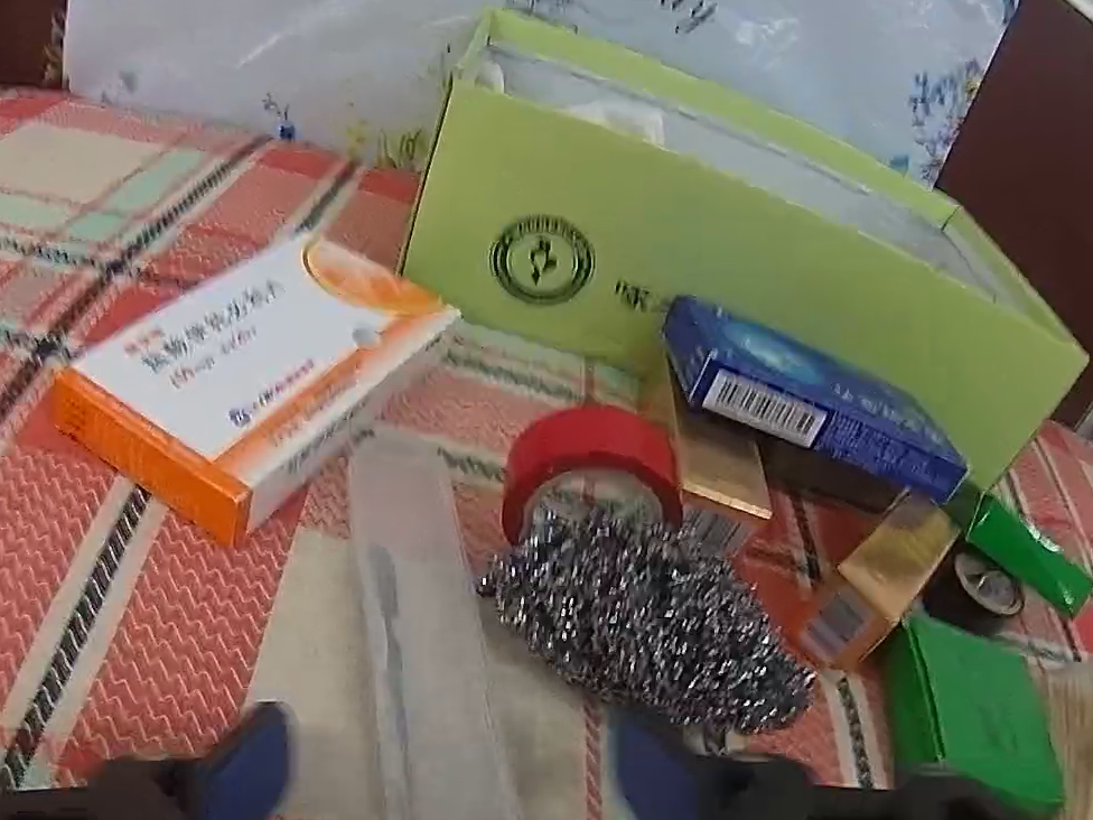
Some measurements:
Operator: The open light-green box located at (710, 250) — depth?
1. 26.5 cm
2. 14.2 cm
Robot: 1
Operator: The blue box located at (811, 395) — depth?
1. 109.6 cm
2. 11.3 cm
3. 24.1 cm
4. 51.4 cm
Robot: 3
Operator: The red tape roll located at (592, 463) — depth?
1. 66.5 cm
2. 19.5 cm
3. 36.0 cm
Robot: 2
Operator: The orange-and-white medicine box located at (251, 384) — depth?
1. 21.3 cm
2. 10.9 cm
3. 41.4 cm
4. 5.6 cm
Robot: 1
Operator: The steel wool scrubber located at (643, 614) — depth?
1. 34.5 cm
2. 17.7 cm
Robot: 2
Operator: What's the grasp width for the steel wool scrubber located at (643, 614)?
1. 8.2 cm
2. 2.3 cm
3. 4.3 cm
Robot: 3
